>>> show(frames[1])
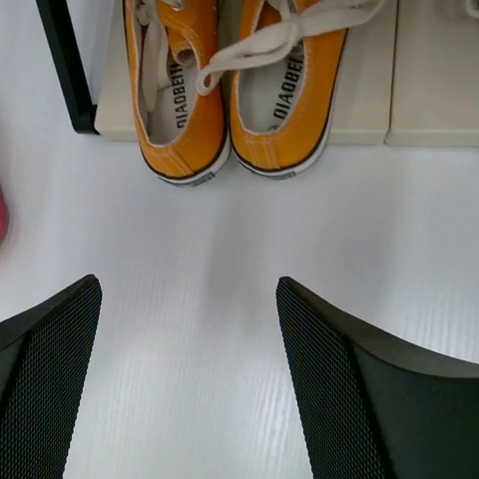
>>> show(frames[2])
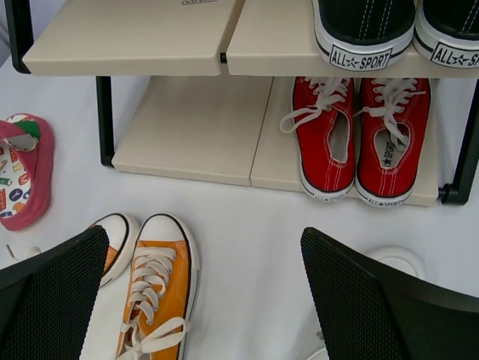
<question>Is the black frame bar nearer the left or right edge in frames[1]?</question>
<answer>left</answer>
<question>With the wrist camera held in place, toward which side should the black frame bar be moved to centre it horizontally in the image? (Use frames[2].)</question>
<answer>left</answer>
